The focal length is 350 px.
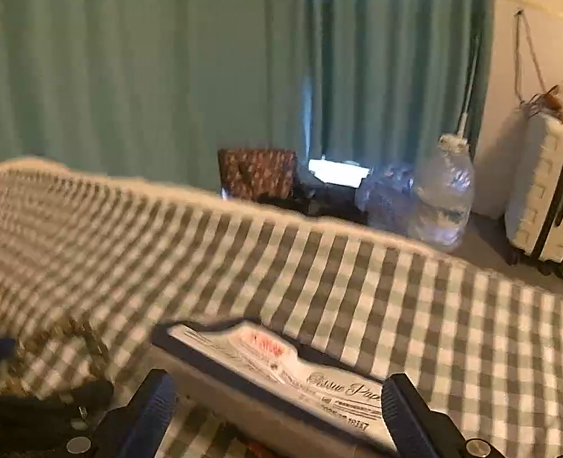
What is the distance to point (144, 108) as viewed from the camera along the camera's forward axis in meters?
0.931

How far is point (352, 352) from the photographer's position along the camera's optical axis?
0.590 ft

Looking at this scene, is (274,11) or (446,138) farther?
(274,11)

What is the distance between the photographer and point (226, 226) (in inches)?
10.83

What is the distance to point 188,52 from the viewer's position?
3.353 feet

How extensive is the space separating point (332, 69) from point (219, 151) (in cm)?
79.9

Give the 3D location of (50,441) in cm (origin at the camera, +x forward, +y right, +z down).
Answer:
(9.6, -9.4, 8.0)

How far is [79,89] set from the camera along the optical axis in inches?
28.58

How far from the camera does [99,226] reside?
0.298 meters

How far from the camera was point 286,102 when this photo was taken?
1.659 meters

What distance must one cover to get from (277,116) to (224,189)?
48.3 centimetres

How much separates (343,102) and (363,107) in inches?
4.34

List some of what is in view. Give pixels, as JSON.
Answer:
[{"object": "tissue pack", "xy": [280, 385]}]

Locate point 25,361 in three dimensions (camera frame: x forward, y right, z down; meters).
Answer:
(0.174, -0.173, 0.081)

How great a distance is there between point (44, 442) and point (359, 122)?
6.135 feet

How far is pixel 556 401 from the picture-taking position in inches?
5.36

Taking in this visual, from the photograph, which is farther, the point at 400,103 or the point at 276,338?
the point at 400,103

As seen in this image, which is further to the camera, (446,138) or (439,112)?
(439,112)
